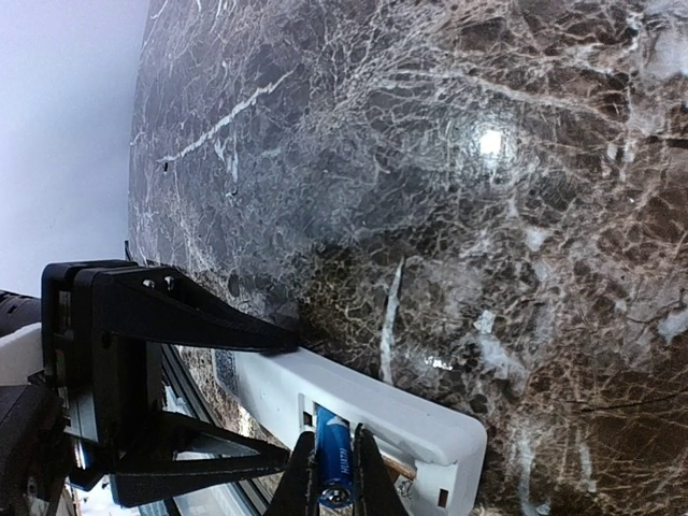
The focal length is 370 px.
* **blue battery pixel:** (333, 463)
